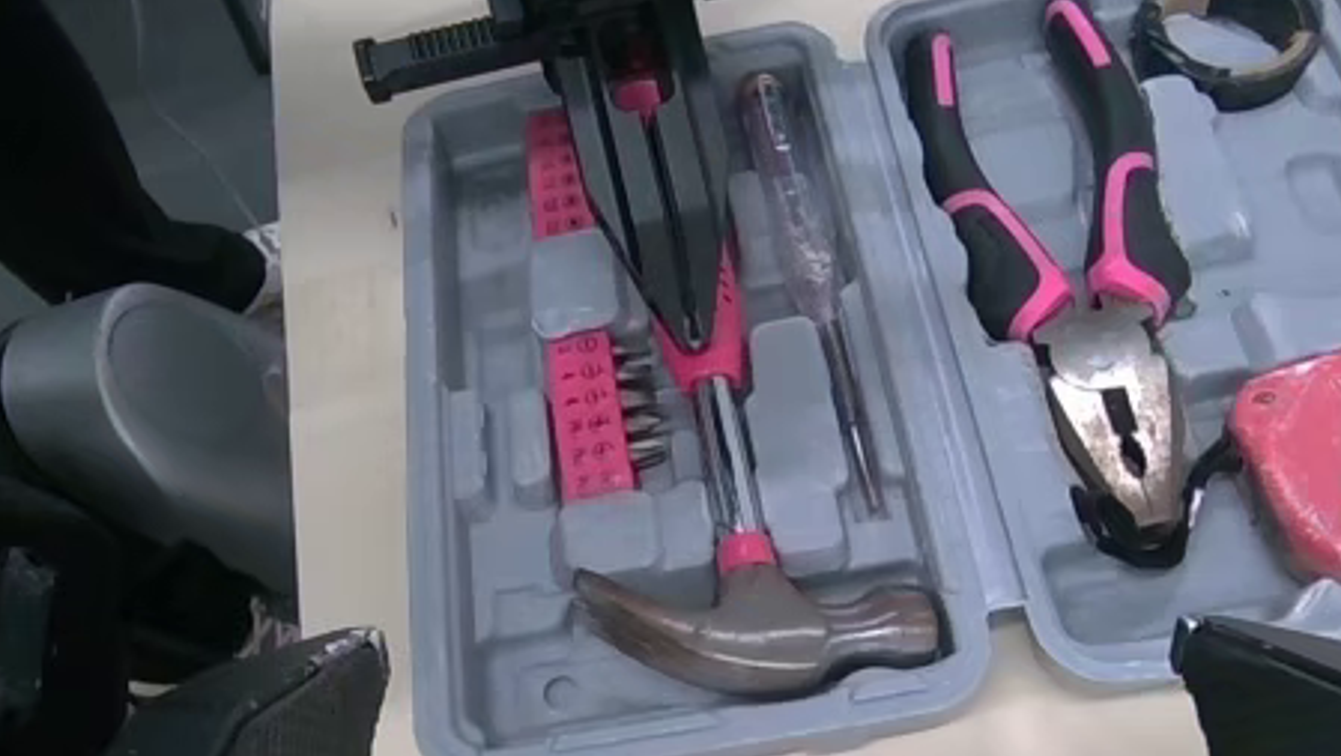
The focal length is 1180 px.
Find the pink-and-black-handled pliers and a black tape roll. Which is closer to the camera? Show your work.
Pink-and-black-handled pliers: at (1112, 383), depth ~ 25.5 cm
Black tape roll: at (1270, 7), depth ~ 30.3 cm
Compare the depths: 25.5 < 30.3
Answer: pink-and-black-handled pliers
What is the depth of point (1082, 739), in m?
0.237
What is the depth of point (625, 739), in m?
0.238
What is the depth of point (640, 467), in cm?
26.9
